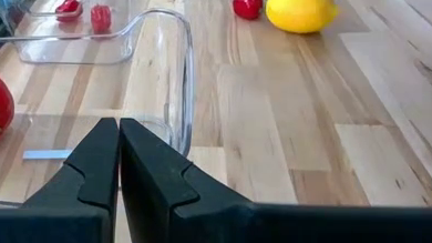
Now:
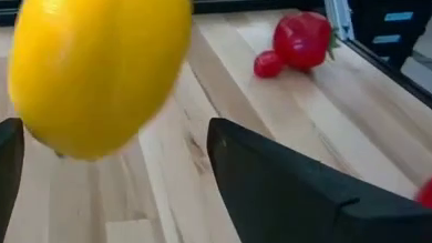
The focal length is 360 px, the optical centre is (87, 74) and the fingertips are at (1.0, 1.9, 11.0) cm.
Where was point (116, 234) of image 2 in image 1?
[348, 133]
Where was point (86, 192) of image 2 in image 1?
[307, 99]
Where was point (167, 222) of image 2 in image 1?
[408, 129]
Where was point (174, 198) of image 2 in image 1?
[412, 111]
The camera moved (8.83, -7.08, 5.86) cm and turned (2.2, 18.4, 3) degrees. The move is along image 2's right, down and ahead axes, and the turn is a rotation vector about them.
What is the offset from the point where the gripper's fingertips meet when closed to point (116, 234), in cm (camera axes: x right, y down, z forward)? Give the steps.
In image 1: (348, 133)
Lens distortion: small
Corrected for the turn = (348, 133) rotated by (-2.2, -18.4, -3) degrees = (204, 128)
Shift in y = 128 - 234 = -106 px
Pixels from centre = 128 - 74 = 54 px
Depth = (focal length × move down - pixels from centre × move ahead) / shift = (360 × (-7.08) - 54 × 5.86) / (-106) = (-2548.8 - 316.44) / (-106) = -2865.24 / (-106) = 27.0 cm
Right of the camera = (x - centre x) × depth / focal length = (116 - 87) × 27.0 / 360 = 2.2 cm
Down from the camera = (y - centre y) × depth / focal length = (234 - 74) × 27.0 / 360 = 12.0 cm
Offset = (right, down, depth) - fingertips = (2.2, 12.0, 27.0) - (1.0, 1.9, 11.0) = (1.2, 10.1, 16.0) cm
Between the fingers? no
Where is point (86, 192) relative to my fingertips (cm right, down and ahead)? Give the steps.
In image 1: (307, 99)
Lens distortion: small
Corrected for the turn = (307, 99) rotated by (-2.2, -18.4, -3) degrees = (172, 102)
Shift in y = 102 - 192 = -90 px
Pixels from centre = 102 - 74 = 28 px
Depth = (focal length × move down - pixels from centre × move ahead) / shift = (360 × (-7.08) - 28 × 5.86) / (-90) = (-2548.8 - 164.08) / (-90) = -2712.88 / (-90) = 30.1 cm
Right of the camera = (x - centre x) × depth / focal length = (86 - 87) × 30.1 / 360 = -0.1 cm
Down from the camera = (y - centre y) × depth / focal length = (192 - 74) × 30.1 / 360 = 9.9 cm
Offset = (right, down, depth) - fingertips = (-0.1, 9.9, 30.1) - (1.0, 1.9, 11.0) = (-1.1, 8.0, 19.1) cm
Between the fingers? no
